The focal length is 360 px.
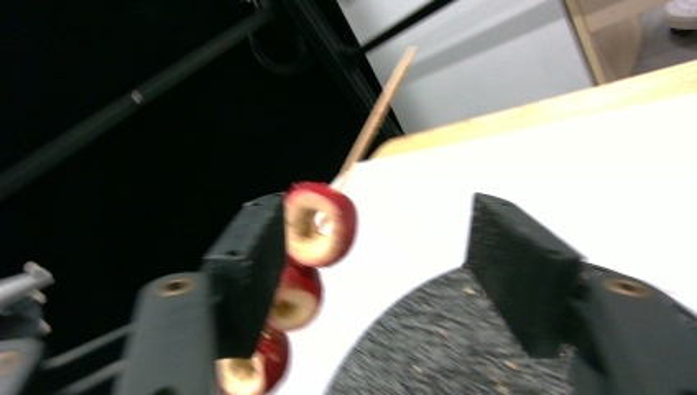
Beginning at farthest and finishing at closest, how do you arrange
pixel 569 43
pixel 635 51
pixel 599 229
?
pixel 635 51 → pixel 569 43 → pixel 599 229

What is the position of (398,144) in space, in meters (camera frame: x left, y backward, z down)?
(-0.088, -0.618, -0.091)

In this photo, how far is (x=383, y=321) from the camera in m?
0.258

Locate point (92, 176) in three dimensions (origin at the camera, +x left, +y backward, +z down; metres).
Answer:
(0.782, -1.088, -0.062)

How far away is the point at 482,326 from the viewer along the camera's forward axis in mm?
215

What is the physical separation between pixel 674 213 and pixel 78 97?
53.41 inches

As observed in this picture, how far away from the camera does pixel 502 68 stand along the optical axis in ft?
4.640

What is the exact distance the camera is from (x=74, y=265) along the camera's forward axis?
1.069m

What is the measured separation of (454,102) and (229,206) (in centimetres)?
108.5

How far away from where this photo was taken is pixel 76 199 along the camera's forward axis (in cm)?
106.7

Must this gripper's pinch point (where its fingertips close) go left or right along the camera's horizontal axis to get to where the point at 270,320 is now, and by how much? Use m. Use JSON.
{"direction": "left", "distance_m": 0.037}

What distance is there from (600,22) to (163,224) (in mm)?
1625

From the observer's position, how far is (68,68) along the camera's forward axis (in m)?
1.056

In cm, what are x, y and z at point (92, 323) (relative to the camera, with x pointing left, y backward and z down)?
(78.9, -109.7, 39.1)

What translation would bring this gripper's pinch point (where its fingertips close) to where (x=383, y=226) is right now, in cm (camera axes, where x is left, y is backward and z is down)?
(-3.3, -29.9, 2.7)

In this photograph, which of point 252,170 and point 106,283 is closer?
point 106,283

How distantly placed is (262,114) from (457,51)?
2.775 feet

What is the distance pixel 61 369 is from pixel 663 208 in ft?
0.948

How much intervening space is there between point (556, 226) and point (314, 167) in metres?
1.344

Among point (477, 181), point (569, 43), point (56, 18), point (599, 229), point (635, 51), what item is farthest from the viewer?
point (635, 51)

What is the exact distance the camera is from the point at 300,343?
0.334m

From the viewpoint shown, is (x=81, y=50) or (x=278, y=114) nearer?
(x=81, y=50)

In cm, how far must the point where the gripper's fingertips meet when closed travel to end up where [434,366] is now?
14.9

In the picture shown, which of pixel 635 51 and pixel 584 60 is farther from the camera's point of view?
pixel 635 51

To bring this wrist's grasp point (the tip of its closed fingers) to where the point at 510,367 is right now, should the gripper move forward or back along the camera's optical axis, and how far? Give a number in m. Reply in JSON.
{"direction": "forward", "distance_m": 0.077}

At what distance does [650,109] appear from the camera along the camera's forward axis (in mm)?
291

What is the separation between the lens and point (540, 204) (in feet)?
0.929
